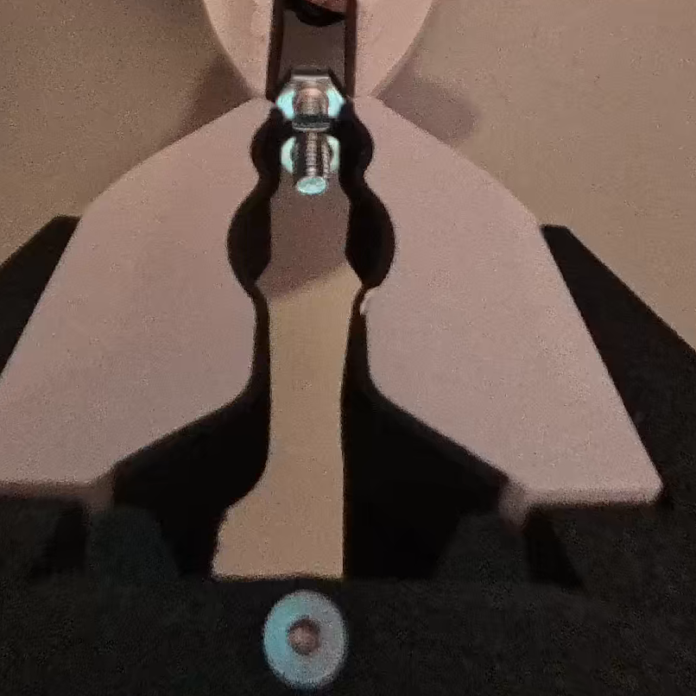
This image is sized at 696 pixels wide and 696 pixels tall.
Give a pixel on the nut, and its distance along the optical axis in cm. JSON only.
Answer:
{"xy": [311, 100], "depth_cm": 13.0}

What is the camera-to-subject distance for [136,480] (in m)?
0.068

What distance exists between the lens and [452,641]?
57mm

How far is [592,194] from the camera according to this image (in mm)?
348

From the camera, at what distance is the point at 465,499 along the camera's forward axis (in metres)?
0.072

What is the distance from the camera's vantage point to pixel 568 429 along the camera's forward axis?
7.4 cm

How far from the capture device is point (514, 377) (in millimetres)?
78
